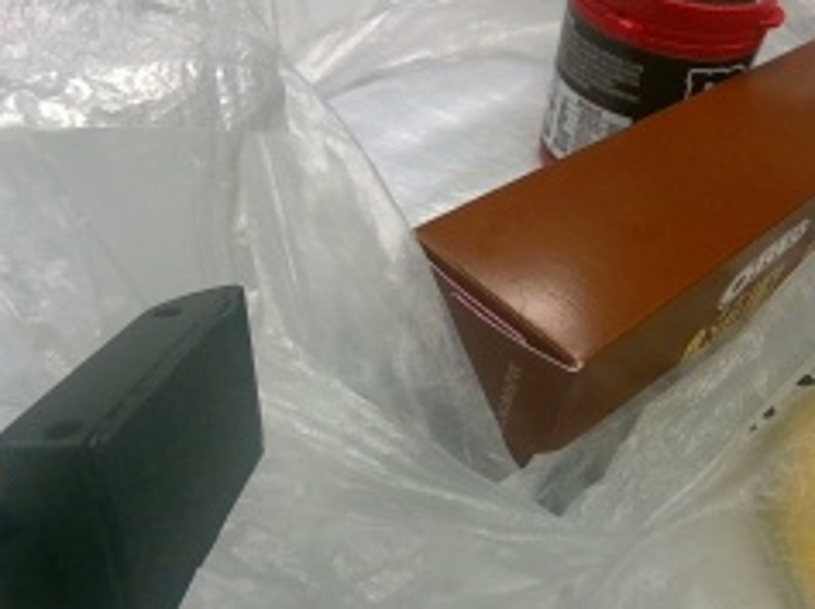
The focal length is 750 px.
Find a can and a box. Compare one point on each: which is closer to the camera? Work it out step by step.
Can: pixel (672, 15), depth ~ 21.3 cm
Box: pixel (617, 256), depth ~ 16.0 cm
Comparison: 16.0 < 21.3
Closer to the camera: box
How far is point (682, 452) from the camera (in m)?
0.148
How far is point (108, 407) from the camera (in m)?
0.070
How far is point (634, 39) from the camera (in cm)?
21.9
